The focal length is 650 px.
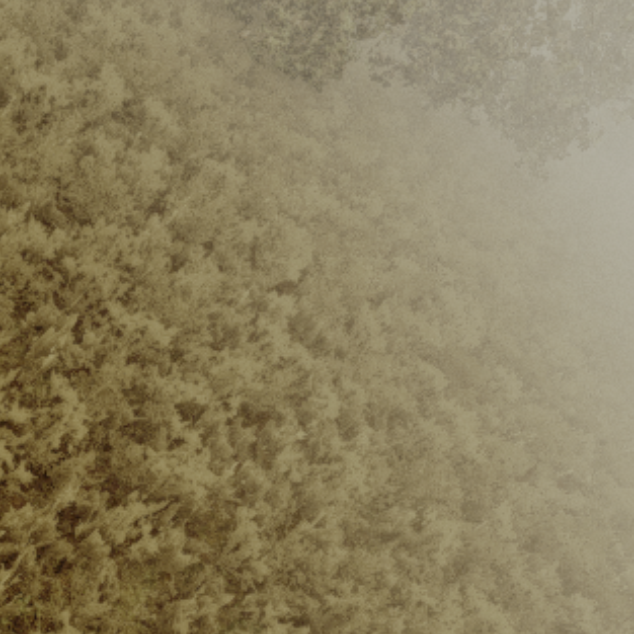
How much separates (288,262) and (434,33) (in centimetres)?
789

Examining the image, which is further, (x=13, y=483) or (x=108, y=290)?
(x=108, y=290)

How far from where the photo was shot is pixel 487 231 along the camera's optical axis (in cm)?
1398

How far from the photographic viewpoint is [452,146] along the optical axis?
15.8m

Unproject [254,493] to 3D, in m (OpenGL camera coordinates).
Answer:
(-0.59, -1.55, -5.73)

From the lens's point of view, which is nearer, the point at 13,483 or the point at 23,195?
the point at 13,483

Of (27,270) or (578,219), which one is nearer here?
(27,270)

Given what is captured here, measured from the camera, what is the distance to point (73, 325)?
520cm

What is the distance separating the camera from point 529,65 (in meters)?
16.1

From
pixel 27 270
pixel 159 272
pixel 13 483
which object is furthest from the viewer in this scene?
pixel 159 272

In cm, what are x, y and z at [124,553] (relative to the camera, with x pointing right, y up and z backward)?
(-146, -177, -472)

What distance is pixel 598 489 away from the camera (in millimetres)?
10811

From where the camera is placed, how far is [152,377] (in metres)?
5.57

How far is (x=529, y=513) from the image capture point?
902 cm

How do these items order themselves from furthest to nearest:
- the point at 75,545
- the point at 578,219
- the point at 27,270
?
the point at 578,219, the point at 27,270, the point at 75,545

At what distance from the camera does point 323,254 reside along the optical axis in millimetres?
8958

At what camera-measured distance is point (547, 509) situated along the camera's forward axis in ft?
30.0

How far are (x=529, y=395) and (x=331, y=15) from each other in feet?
22.5

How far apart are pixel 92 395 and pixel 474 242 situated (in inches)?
426

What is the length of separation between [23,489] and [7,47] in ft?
14.9

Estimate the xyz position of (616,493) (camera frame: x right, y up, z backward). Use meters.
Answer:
(4.36, -2.61, -10.37)

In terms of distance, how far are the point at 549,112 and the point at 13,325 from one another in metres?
14.6

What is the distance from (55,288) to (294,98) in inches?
271
